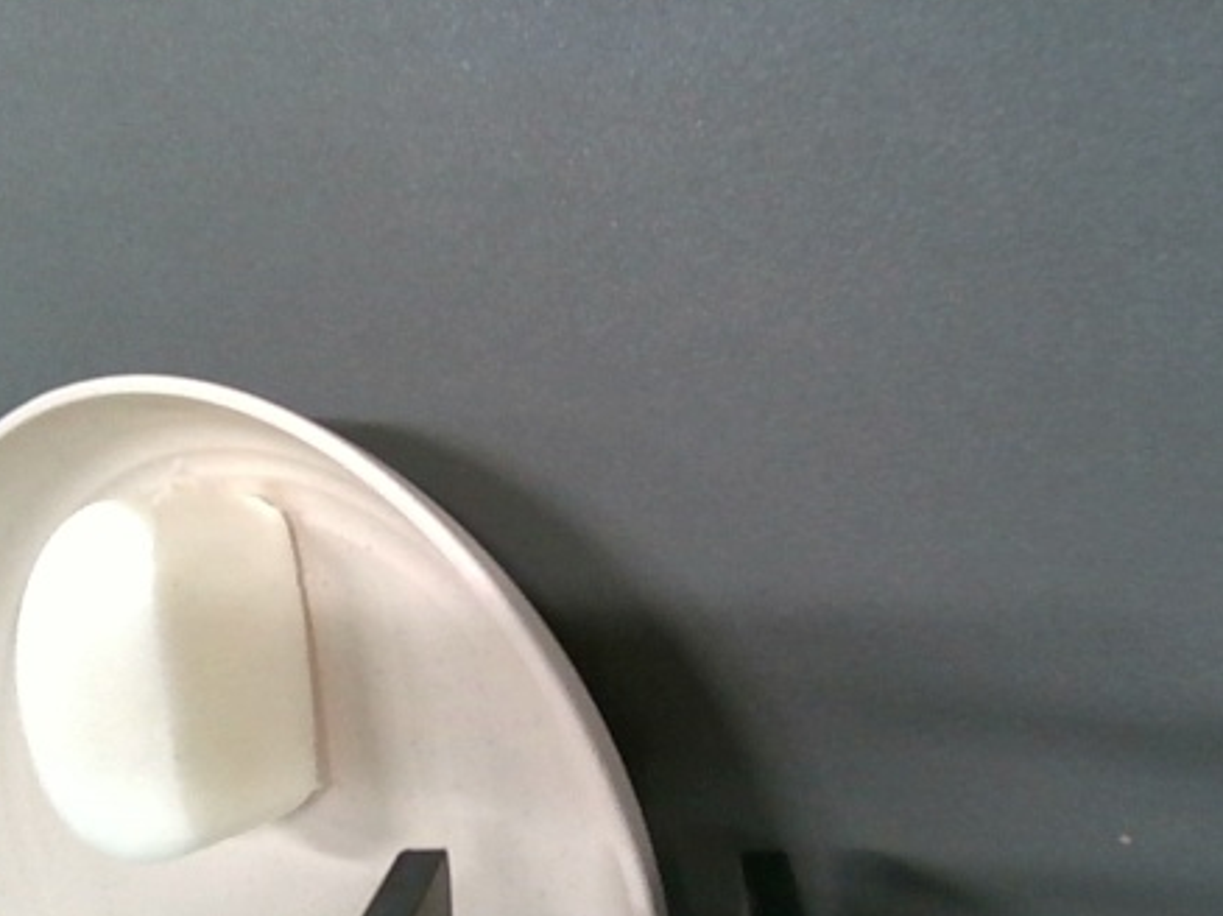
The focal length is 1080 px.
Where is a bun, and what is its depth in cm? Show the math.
Pixel: (163, 680)
Endpoints: (140, 497), (187, 851)
Span in pixels = √((187 - 140)² + (851 - 497)²) = 357 px
Physical span ≈ 5.9 cm
Distance from the camera = focal length · physical span / span in pixels = 1080 · 5.9 / 357 = 17.8 cm
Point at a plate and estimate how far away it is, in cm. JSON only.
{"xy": [495, 707], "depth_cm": 17.8}
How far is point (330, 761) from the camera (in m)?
0.203
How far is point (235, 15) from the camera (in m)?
0.194
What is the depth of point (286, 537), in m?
0.192
